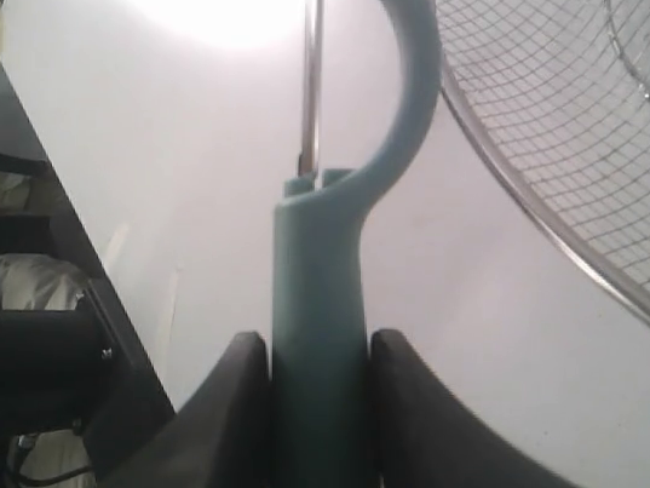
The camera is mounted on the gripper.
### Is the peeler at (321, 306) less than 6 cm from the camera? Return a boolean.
false

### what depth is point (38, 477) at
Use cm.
50.3 cm

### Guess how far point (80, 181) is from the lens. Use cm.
58.1 cm

